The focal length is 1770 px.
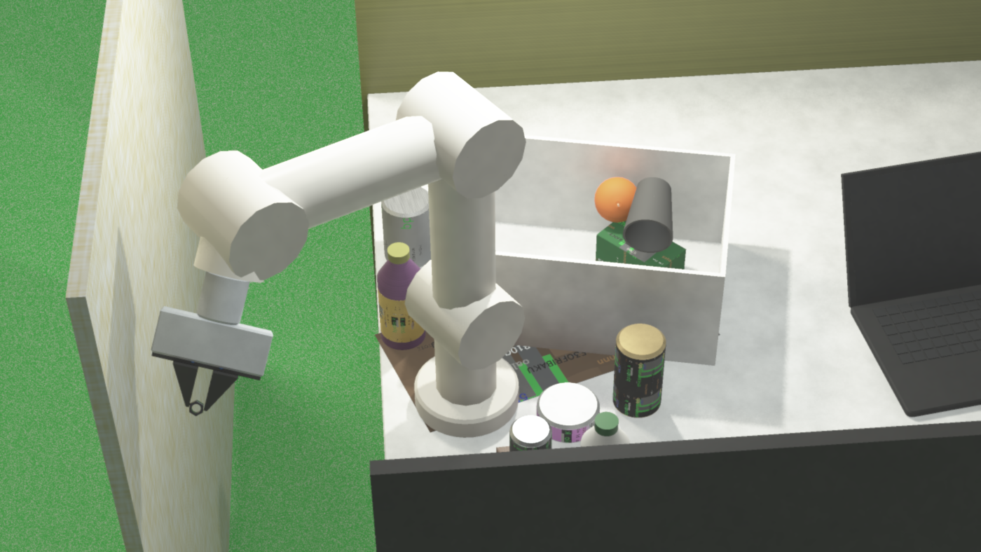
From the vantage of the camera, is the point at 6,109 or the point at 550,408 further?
the point at 6,109

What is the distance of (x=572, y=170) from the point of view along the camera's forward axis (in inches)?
102.15

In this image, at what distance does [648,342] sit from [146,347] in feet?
2.129

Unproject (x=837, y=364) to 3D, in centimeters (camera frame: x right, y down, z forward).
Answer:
(48.3, 12.4, 246.6)

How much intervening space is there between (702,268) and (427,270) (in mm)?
506

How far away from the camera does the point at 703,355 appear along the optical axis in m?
2.454

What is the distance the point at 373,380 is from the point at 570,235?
0.757 m

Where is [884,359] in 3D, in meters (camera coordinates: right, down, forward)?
(0.547, 0.115, 2.456)

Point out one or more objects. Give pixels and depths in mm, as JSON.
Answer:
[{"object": "can", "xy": [568, 410], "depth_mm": 2359}]

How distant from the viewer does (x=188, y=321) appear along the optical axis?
205.1 cm

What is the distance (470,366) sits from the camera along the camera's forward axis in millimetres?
2277

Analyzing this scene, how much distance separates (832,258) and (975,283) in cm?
20.7

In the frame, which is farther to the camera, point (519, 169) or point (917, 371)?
point (519, 169)

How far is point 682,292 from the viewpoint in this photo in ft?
7.806

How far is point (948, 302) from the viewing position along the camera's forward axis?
2538mm

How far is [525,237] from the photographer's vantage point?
2660mm

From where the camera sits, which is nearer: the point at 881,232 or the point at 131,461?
the point at 131,461

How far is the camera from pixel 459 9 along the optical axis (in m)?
2.827
